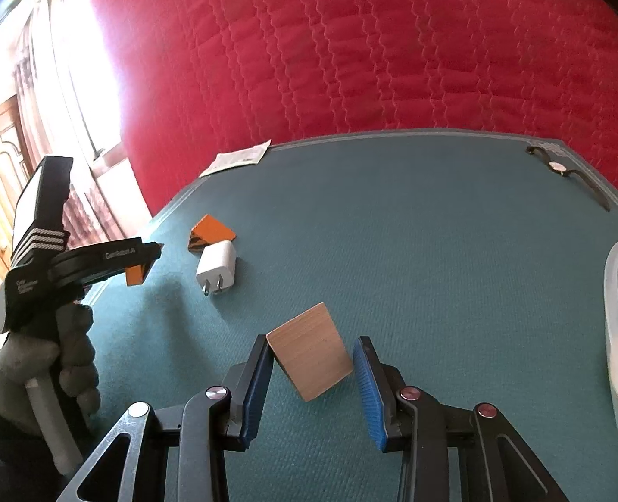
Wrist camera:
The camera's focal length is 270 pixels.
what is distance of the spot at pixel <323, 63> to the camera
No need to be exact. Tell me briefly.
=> Depth: 433 millimeters.
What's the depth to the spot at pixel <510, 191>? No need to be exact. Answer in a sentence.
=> That's 230 millimeters.
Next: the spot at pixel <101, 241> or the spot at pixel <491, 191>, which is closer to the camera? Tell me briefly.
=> The spot at pixel <491, 191>, it seems.
